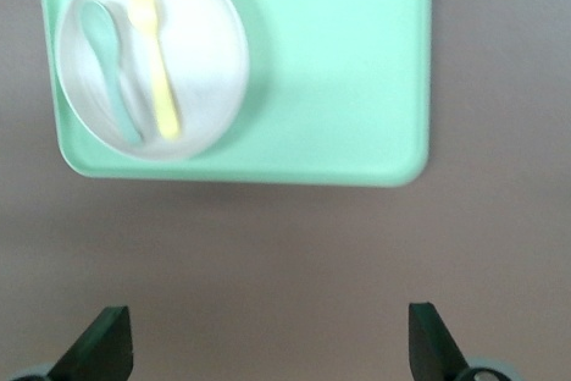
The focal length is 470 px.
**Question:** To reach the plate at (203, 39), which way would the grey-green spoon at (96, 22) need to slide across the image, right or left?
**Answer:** right

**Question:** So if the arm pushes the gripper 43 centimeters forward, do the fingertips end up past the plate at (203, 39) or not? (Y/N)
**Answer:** Y.

